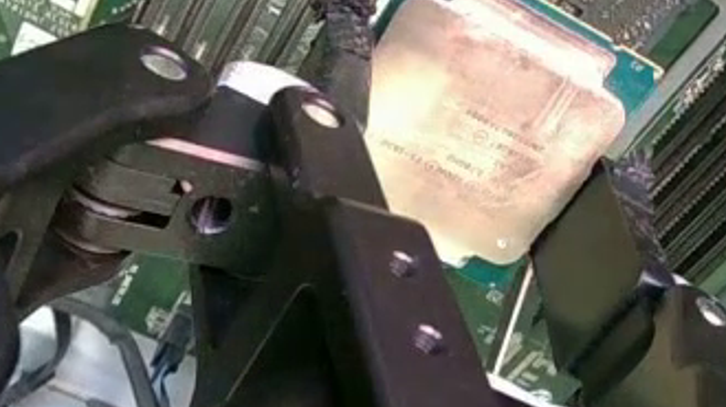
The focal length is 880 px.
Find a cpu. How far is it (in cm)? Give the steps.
Pixel: (522, 122)
Endpoints: (375, 43), (580, 183)
Size in the image = sqrt((580 - 375)^2 + (183 - 43)^2) = 248 px
Physical size: about 4.3 cm
Distance from the camera = focal length * physical size / size in the image = 880 * 4.3 / 248 = 15.3 cm
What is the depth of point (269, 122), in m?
0.11
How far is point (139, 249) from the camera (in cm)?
10.2
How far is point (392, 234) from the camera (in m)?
0.09
